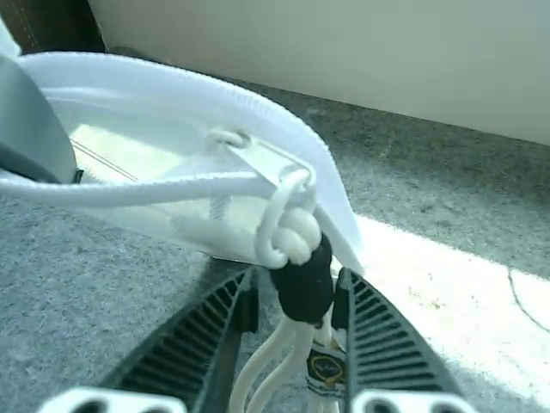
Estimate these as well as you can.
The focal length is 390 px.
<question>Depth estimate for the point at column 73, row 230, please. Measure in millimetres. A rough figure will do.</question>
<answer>345 mm</answer>
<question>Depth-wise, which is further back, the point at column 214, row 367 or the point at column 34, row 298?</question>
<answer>the point at column 34, row 298</answer>
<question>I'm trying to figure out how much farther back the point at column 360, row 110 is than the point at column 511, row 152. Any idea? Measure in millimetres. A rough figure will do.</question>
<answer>80 mm</answer>
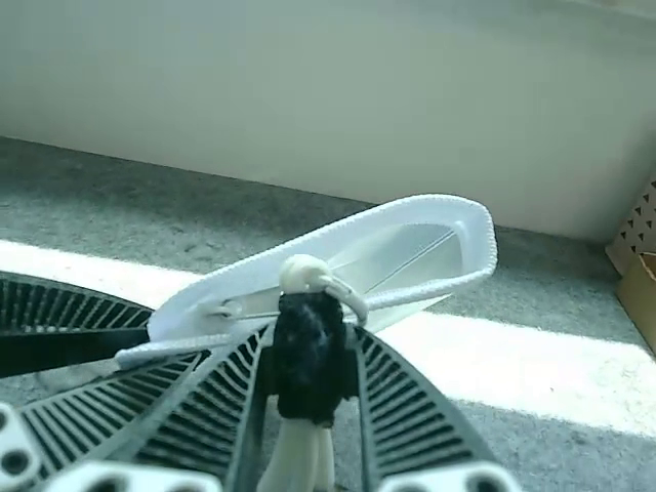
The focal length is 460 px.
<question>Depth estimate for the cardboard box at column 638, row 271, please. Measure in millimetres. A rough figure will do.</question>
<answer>448 mm</answer>
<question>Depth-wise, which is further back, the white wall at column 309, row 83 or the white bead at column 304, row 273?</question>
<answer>the white wall</answer>
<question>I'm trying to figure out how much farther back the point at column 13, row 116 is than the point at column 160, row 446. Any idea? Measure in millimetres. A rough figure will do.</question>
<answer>413 mm</answer>
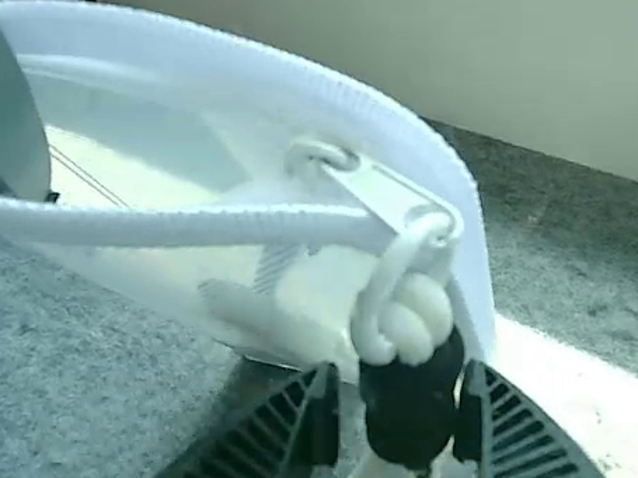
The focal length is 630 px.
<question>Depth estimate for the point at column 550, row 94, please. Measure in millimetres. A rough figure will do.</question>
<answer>422 mm</answer>
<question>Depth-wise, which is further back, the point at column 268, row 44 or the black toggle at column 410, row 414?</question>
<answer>the point at column 268, row 44</answer>
